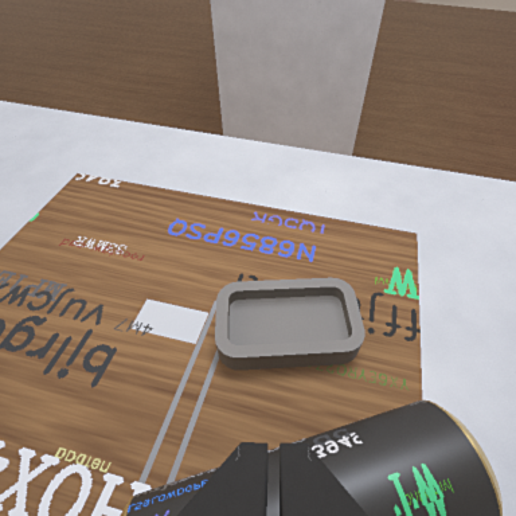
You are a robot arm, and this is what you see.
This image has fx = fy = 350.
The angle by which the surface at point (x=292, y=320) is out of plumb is 90 degrees.
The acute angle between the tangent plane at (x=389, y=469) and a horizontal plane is 8 degrees.
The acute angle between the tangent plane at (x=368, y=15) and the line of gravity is 0 degrees.
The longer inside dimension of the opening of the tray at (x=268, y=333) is 0.071 m.
